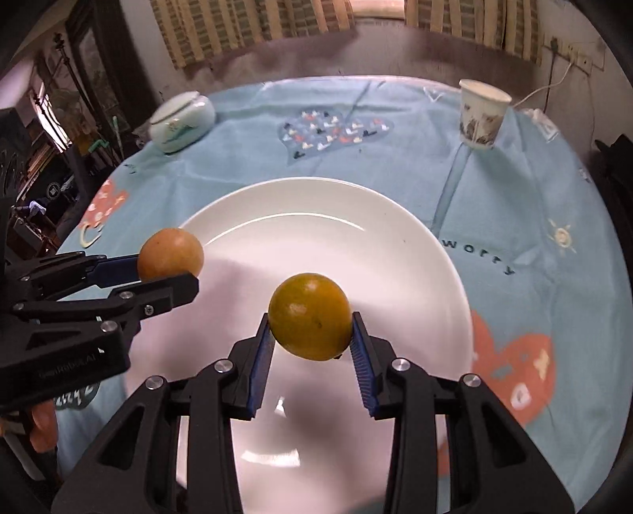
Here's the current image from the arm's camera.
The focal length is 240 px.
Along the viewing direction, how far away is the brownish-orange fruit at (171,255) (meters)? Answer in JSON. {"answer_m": 0.120}
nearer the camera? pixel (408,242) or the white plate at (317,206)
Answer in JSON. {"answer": "pixel (408,242)"}
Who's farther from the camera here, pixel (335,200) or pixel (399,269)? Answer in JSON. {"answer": "pixel (335,200)"}
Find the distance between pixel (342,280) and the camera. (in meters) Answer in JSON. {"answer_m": 0.176}
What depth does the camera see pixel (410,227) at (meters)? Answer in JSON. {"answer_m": 0.160}
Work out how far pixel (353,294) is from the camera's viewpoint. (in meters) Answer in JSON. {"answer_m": 0.169}
